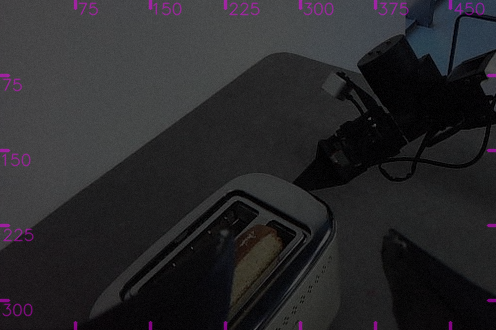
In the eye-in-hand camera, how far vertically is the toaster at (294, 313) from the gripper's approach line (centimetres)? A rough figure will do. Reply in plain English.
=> Move 23 centimetres down.
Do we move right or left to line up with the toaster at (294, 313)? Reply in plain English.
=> Left, no doubt.
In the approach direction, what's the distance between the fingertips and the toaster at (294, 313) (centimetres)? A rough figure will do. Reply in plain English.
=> 25 centimetres in the pointing direction.
